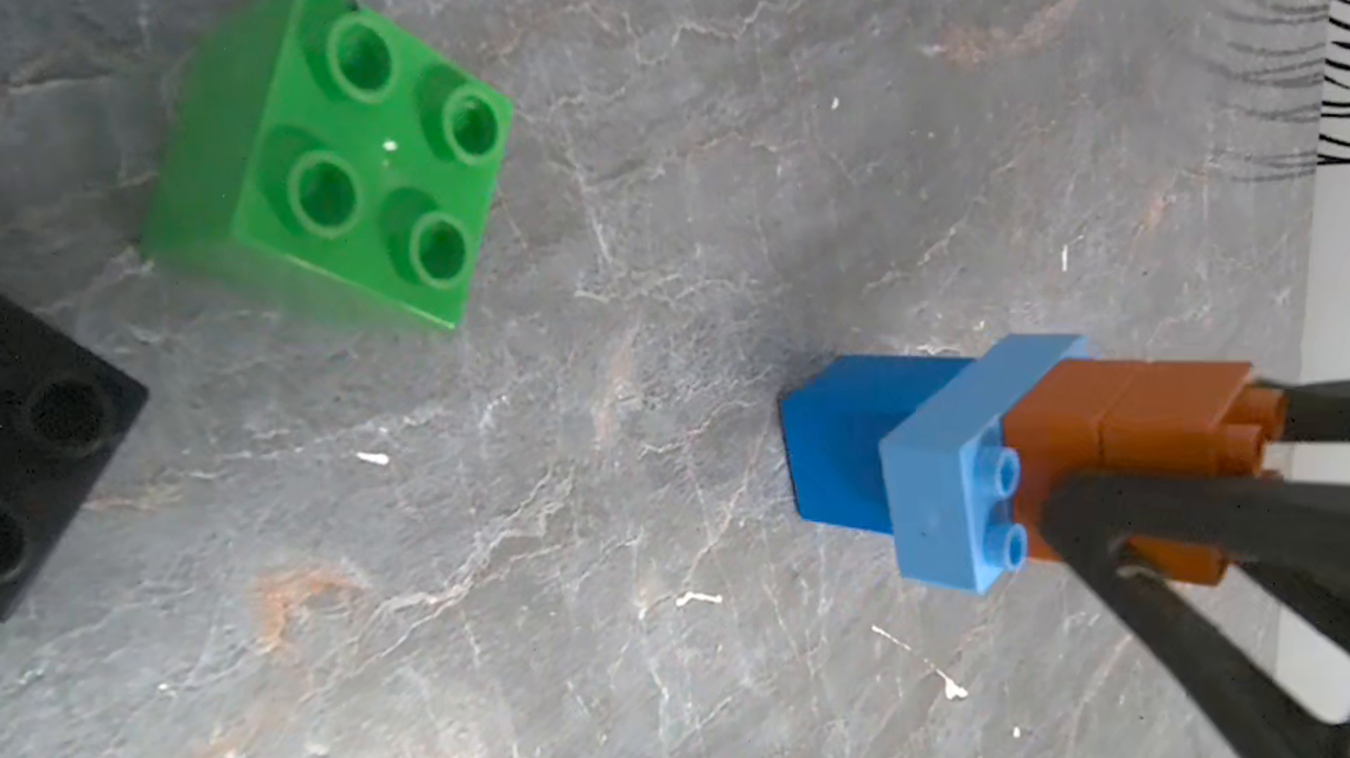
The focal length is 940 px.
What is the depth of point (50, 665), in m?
0.132
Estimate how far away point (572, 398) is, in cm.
19.1
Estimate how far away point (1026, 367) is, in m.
0.213
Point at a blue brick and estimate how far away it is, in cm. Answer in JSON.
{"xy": [949, 470], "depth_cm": 19.1}
